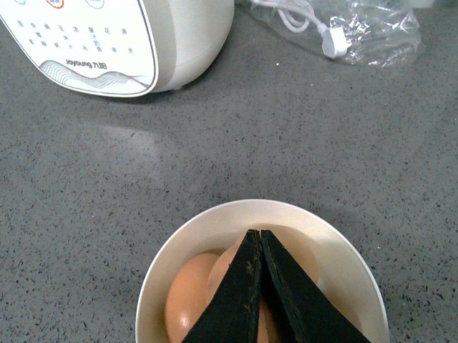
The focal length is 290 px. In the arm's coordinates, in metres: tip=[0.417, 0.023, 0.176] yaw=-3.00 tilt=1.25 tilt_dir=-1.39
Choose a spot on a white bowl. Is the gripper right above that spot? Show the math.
White bowl: at (347, 282)
Where the gripper would land: (259, 318)
Offset right in the image ≈ 0.049 m
Offset up in the image ≈ 0.008 m
Image right, in the arm's axes = (cos(yaw), sin(yaw)) = (cos(-3.00), sin(-3.00)) = (-0.990, -0.141)
Image up, in the arm's axes = (-sin(yaw), cos(yaw)) = (0.141, -0.990)
Move = offset right × image right + offset up × image up = 0.049 × (-0.990, -0.141) + 0.008 × (0.141, -0.990) = (-0.047, -0.015) m
Goal = tip + move = (0.417, 0.023) + (-0.047, -0.015) = (0.370, 0.008) m
Distance to move = √((-0.047)² + (-0.015)²) = 0.049 m
Lined up (within 0.02 m)? 0.049 ≥ 0.02, so no
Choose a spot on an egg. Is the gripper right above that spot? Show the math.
Egg: at (187, 296)
Where the gripper would land: (259, 318)
Offset right in the image ≈ -0.036 m
Offset up in the image ≈ 0.000 m
Image right, in the arm's axes = (cos(yaw), sin(yaw)) = (cos(-3.00), sin(-3.00)) = (-0.990, -0.141)
Image up, in the arm's axes = (-sin(yaw), cos(yaw)) = (0.141, -0.990)
Move = offset right × image right + offset up × image up = -0.036 × (-0.990, -0.141) + 0.000 × (0.141, -0.990) = (0.036, 0.005) m
Goal = tip + move = (0.417, 0.023) + (0.036, 0.005) = (0.453, 0.028) m
Distance to move = √(0.036² + 0.005²) = 0.036 m
Lined up (within 0.02 m)? 0.036 ≥ 0.02, so no
